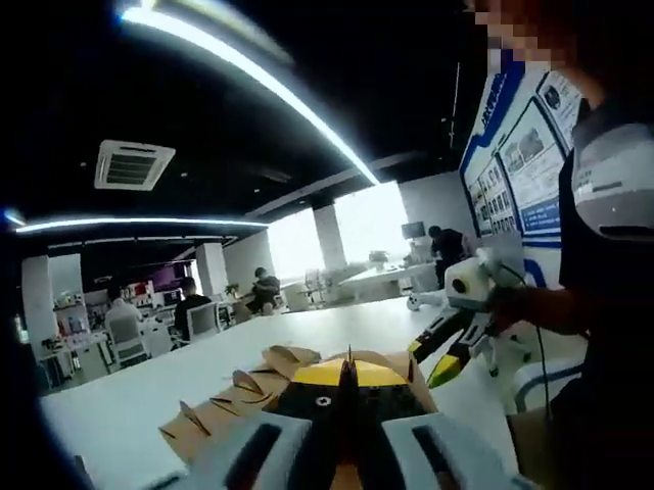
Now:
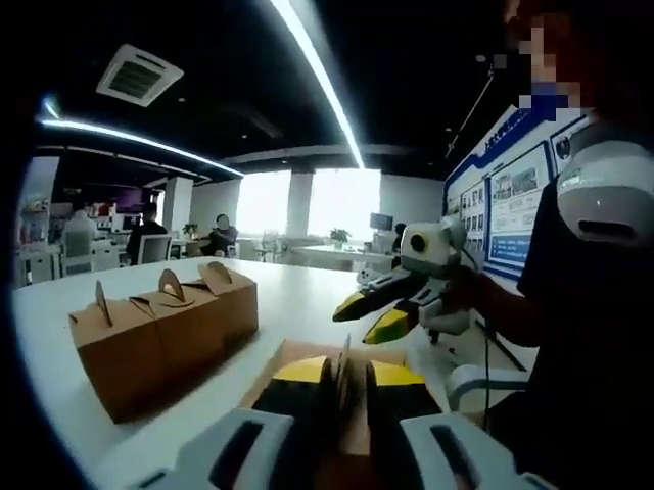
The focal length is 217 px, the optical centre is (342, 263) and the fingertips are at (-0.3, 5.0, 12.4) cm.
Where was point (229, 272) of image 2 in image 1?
[292, 351]
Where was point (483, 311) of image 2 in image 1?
[528, 322]
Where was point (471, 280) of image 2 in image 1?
[513, 300]
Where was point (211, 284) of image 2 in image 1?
[278, 367]
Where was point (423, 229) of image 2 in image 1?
[461, 272]
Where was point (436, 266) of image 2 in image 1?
[479, 303]
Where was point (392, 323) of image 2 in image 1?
[447, 368]
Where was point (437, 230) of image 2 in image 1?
[474, 270]
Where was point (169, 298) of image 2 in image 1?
[247, 393]
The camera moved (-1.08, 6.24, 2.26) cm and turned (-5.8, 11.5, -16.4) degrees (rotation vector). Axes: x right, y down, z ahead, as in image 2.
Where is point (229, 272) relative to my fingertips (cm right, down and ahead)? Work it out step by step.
Match in image 1: (292, 351)
Lens distortion: too large to triangulate
Depth by eye ≈ 31.5 cm
Right of the camera ≈ -18.3 cm
Down from the camera ≈ 1.4 cm
Offset = (right, down, depth) - fingertips = (-18.3, 1.4, 31.5) - (-0.3, 5.0, 12.4) = (-18.0, -3.6, 19.1) cm
Between the fingers? no
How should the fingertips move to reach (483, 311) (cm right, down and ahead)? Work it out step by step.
Match in image 1: (528, 322)
Lens distortion: too large to triangulate
Depth by eye ≈ 27.2 cm
Right of the camera ≈ 21.4 cm
Down from the camera ≈ 7.3 cm
Offset = (right, down, depth) - fingertips = (21.4, 7.3, 27.2) - (-0.3, 5.0, 12.4) = (21.7, 2.3, 14.8) cm
Between the fingers? no
